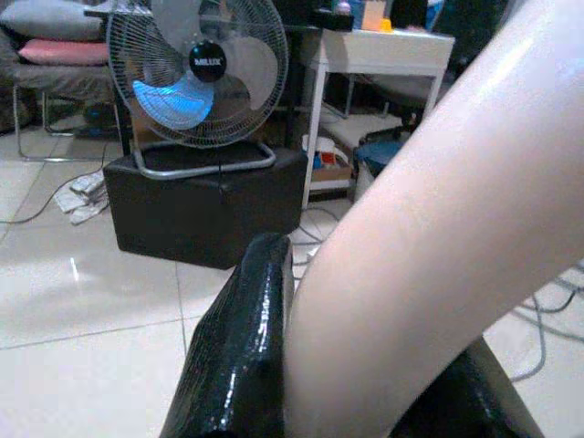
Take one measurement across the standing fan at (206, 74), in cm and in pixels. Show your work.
Physical span ~ 41.5 cm
Edge pixels: (112, 74), (286, 74)
Apparent span = 286 - 112 = 174 px
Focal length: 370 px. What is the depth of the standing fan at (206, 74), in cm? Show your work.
Distance = focal length * physical span / apparent span = 370 * 41.5 / 174 = 88.2 cm
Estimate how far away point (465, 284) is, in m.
0.067
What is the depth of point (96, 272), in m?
1.030
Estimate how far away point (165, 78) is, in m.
0.884
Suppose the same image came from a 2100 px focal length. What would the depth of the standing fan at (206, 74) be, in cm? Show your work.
Distance = focal length * physical span / apparent span = 2100 * 41.5 / 174 = 500.9 cm
